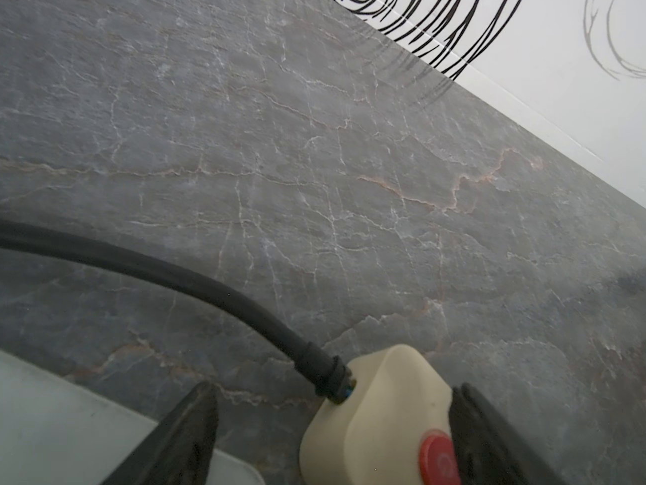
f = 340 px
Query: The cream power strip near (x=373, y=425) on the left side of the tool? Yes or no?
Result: No.
